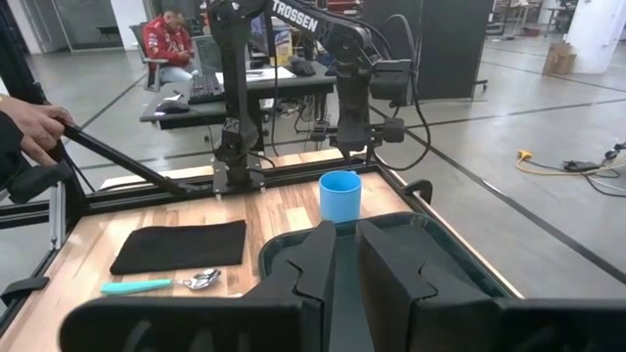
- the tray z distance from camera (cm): 63.3
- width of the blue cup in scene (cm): 8.1
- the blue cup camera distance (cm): 68.3
